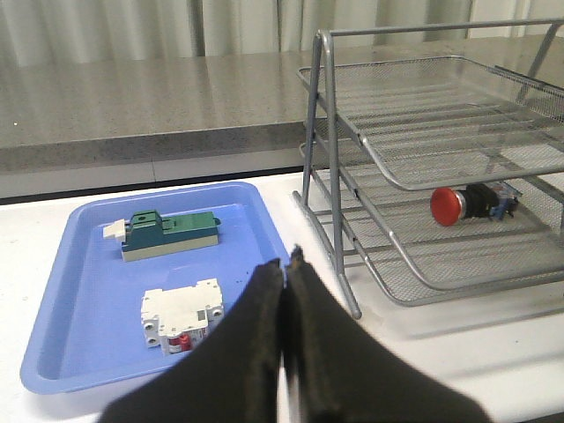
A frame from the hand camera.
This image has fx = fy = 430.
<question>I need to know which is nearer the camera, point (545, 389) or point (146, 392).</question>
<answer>point (146, 392)</answer>
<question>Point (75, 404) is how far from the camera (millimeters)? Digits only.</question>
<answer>374</answer>
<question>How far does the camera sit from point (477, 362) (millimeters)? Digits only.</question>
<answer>399</answer>
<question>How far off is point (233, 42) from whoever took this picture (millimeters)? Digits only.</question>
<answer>1239</answer>
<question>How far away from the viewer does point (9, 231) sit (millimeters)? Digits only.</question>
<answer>623</answer>
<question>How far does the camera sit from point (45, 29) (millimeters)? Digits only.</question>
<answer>1136</answer>
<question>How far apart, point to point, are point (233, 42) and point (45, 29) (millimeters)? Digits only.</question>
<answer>488</answer>
